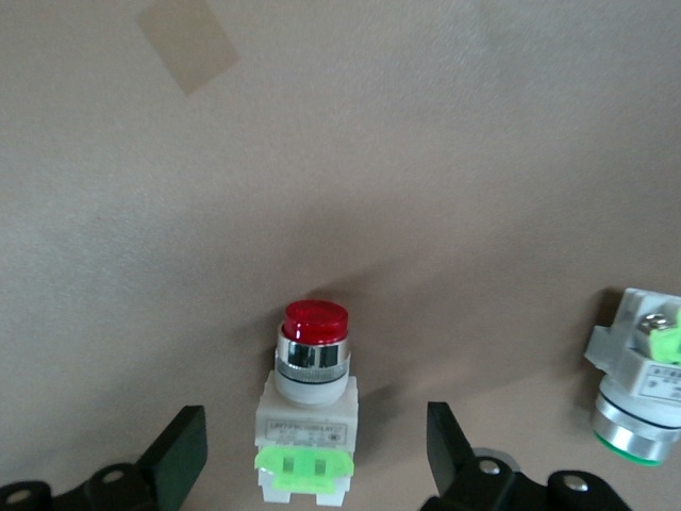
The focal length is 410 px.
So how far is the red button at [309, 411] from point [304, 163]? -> 9 centimetres.
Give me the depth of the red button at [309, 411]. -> 15 centimetres.
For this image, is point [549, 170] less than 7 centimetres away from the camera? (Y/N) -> N.
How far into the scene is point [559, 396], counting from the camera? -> 18 centimetres.
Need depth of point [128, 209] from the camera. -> 15 centimetres.
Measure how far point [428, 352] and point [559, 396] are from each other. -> 6 centimetres.
